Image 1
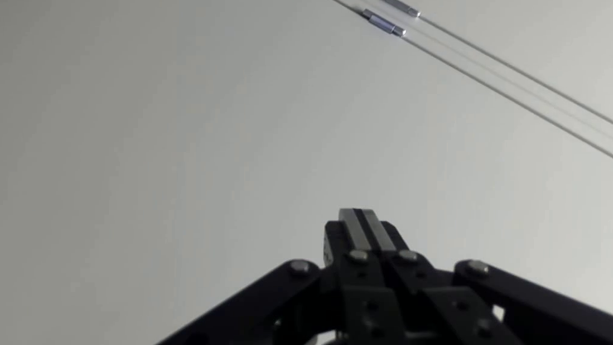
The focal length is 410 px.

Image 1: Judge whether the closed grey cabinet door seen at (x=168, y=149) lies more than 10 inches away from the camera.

yes

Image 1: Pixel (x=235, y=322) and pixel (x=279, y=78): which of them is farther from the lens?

pixel (x=279, y=78)

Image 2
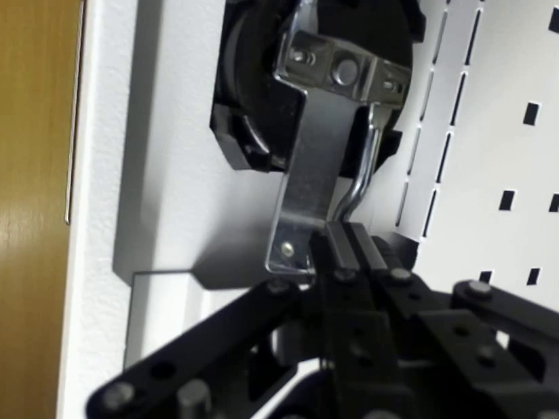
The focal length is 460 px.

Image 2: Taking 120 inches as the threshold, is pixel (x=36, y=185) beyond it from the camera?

no

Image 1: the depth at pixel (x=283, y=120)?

approximately 20.8 inches

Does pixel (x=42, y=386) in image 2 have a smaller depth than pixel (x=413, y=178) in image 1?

no

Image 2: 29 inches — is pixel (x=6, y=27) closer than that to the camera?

no

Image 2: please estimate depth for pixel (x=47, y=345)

approximately 62.9 inches

